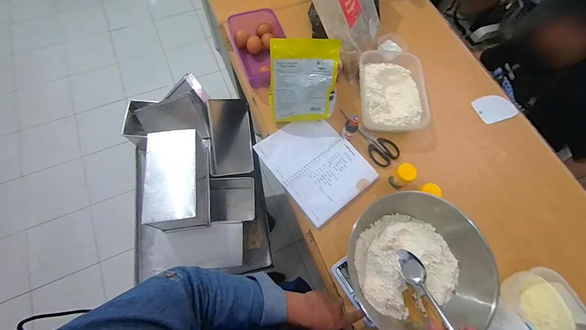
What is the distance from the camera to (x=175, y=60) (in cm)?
179.0

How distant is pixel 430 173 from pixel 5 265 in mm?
1842

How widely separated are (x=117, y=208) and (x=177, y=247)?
93.0cm

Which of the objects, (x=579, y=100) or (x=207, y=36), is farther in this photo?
(x=207, y=36)

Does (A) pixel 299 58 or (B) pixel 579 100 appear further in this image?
(B) pixel 579 100

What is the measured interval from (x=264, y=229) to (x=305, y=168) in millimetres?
303

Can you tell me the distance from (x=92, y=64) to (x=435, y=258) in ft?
6.898

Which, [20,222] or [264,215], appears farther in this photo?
[20,222]

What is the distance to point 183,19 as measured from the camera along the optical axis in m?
1.835

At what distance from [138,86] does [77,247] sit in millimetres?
984

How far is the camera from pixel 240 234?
702 mm

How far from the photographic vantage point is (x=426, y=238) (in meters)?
0.512

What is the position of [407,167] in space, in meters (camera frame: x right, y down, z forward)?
(0.272, 0.005, 0.592)

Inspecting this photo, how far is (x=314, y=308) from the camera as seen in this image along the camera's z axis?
435 millimetres

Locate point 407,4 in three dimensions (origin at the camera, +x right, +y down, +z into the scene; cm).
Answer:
(40.7, -56.7, 88.3)

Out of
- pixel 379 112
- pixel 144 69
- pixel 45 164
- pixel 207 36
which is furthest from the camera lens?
pixel 207 36

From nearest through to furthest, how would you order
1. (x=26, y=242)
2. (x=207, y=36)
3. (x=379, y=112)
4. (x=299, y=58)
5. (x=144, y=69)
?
1. (x=299, y=58)
2. (x=379, y=112)
3. (x=26, y=242)
4. (x=144, y=69)
5. (x=207, y=36)

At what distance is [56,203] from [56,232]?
0.520 ft

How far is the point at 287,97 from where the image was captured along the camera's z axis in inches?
24.22

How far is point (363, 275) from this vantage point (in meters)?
0.494

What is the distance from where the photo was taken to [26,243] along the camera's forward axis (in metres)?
1.220

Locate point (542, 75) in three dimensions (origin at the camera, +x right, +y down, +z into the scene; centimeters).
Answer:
(95.8, -34.4, 95.7)

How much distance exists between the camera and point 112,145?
4.780 ft
